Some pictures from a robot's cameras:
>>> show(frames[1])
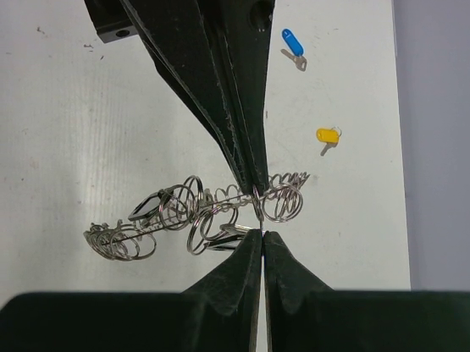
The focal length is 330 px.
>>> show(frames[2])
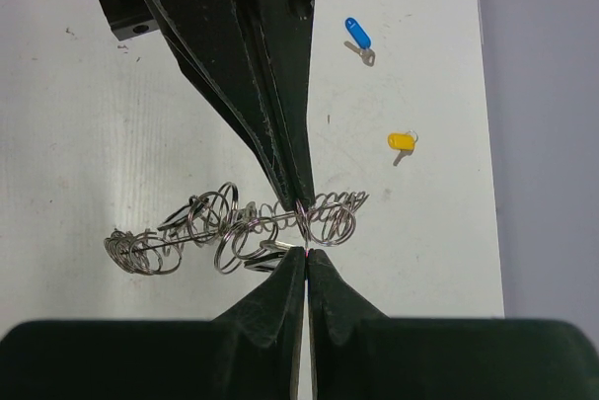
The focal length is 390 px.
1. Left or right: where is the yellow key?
right
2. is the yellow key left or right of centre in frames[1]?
right
